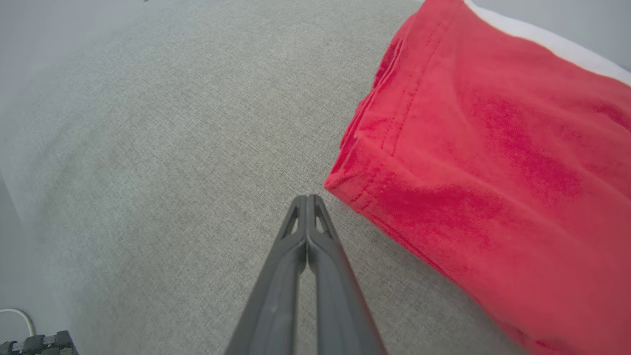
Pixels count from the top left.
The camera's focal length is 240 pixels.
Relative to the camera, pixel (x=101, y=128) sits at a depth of 22.5 centimetres.
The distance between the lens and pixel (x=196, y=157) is 18.2 centimetres.
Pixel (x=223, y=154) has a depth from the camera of 17.8 centimetres.
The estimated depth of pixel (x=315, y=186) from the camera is 15.3 centimetres.
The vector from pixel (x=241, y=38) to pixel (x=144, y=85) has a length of 10.9 centimetres.
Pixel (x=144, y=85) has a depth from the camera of 23.7 centimetres.
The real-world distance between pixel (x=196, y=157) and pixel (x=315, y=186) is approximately 9.7 centimetres.
